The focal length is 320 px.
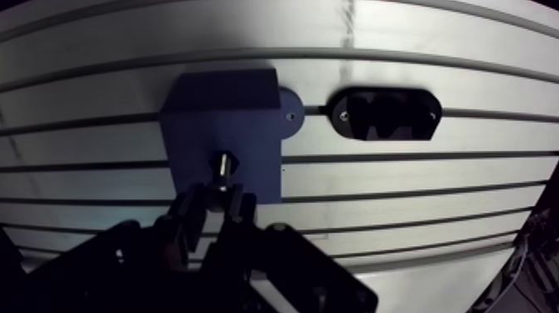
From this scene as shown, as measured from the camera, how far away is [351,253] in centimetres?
38.1

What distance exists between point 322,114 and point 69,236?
35.0 cm

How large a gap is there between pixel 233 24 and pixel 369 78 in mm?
115

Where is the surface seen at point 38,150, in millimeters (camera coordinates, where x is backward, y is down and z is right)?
(-269, -9, -255)

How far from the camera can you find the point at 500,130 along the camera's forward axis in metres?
0.28

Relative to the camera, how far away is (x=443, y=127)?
0.28 meters

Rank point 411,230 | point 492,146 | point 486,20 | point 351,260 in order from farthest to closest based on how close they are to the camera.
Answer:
point 351,260 > point 411,230 > point 492,146 > point 486,20

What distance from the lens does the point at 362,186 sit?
1.034ft

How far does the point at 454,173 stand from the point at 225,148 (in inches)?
10.00

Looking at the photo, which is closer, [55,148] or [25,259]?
[55,148]

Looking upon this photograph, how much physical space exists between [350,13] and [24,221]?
0.46m

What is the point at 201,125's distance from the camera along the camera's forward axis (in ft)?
0.62

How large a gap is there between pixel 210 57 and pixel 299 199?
0.17 meters

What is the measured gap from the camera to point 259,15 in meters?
0.22

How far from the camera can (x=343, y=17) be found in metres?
0.22

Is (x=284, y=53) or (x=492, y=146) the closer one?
(x=284, y=53)

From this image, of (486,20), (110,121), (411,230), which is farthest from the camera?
(411,230)

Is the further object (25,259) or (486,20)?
(25,259)

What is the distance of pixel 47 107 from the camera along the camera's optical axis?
0.24m

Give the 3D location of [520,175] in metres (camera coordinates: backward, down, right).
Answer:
(-0.323, 0.022, 0.308)

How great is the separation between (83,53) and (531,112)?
44.3cm

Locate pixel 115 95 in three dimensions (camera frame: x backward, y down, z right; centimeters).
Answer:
(-24.4, -5.2, -14.0)

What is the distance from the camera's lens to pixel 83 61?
0.730 feet
